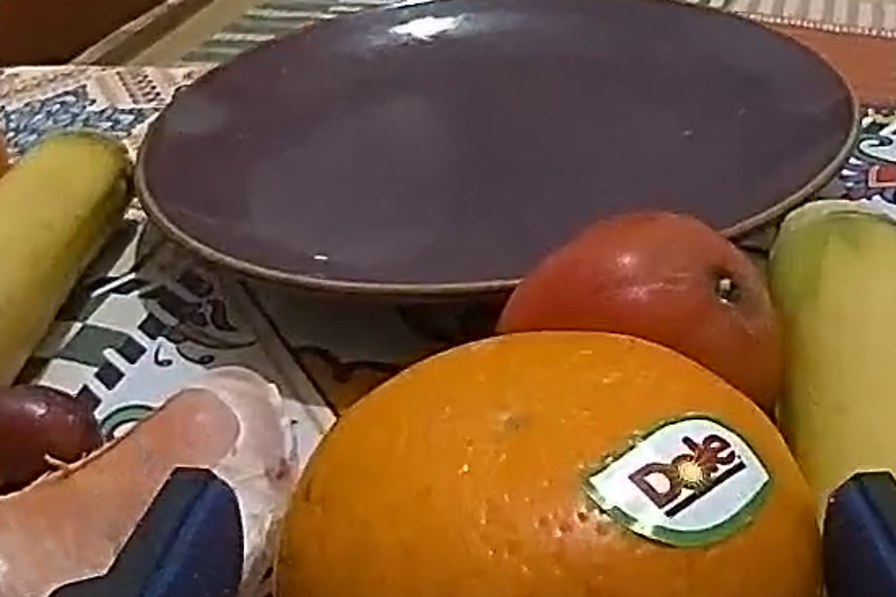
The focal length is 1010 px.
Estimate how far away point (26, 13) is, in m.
0.836
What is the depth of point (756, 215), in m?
0.205
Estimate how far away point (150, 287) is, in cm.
24.7
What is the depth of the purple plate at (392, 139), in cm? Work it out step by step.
Physical size ≈ 18.9 cm
Opposite edges: (139, 186), (853, 97)
Size in the image = sqrt((853 - 139)^2 + (186 - 97)^2) = 720 px
Depth = focal length * physical size / size in the image = 1010 * 18.9 / 720 = 26.5 cm
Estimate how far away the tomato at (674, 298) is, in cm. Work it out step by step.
Physical size ≈ 4.1 cm
Opposite edges: (541, 258), (781, 331)
Size in the image = sqrt((781 - 541)^2 + (331 - 258)^2) = 251 px
Depth = focal length * physical size / size in the image = 1010 * 4.1 / 251 = 16.5 cm
